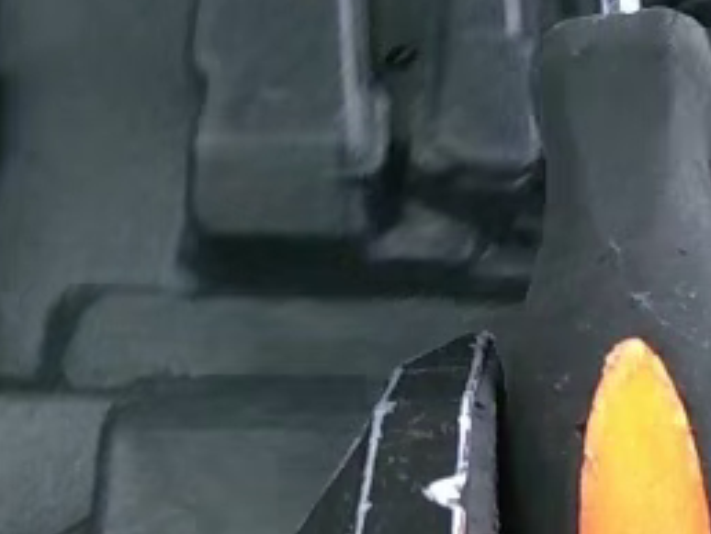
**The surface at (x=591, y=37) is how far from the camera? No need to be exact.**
4 in

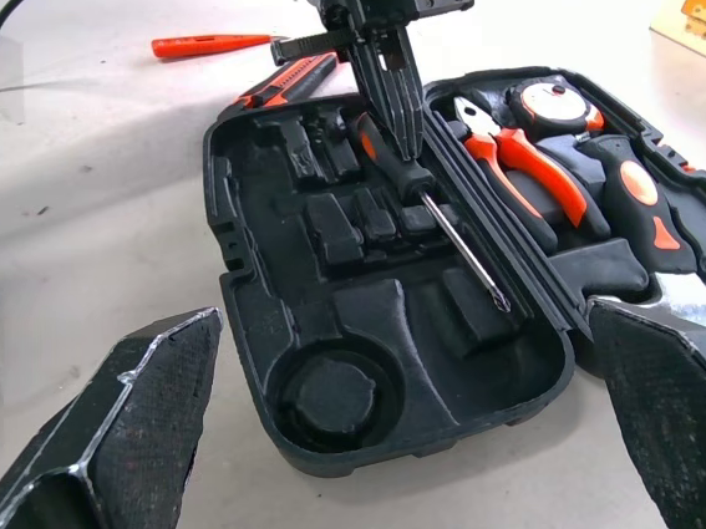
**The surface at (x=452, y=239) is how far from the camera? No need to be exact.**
10 in

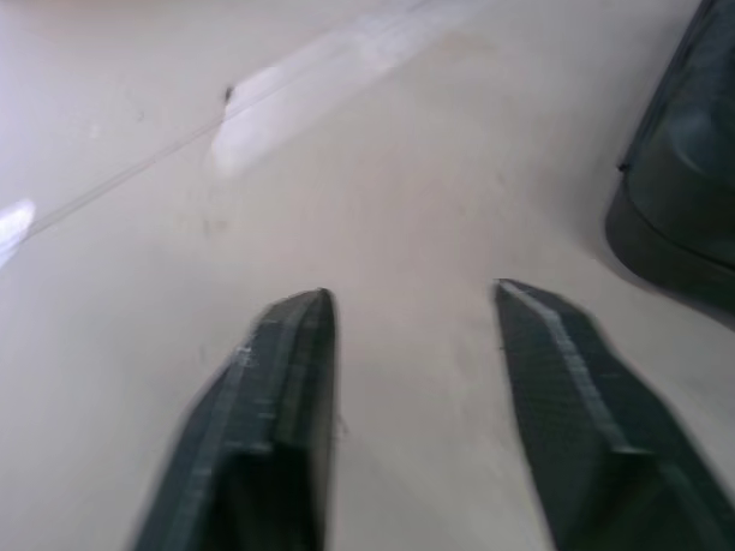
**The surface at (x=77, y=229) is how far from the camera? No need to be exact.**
8 in

